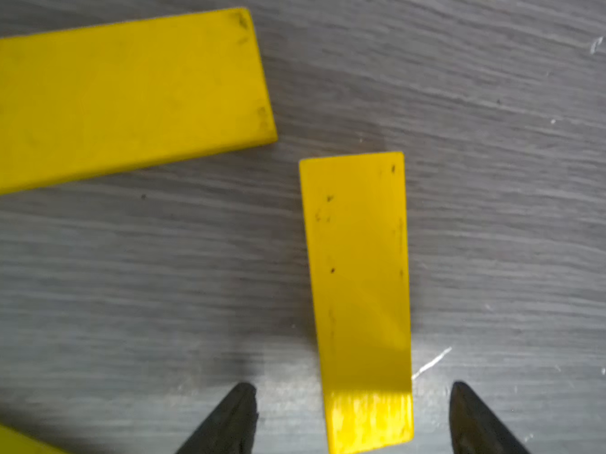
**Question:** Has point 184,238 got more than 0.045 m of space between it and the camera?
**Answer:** yes

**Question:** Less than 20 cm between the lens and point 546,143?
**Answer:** yes

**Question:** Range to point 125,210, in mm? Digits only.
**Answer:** 96

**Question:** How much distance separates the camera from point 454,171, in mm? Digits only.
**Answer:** 98

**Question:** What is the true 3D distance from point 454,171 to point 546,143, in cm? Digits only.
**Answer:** 3.6

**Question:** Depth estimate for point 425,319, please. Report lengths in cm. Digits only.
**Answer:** 10.5

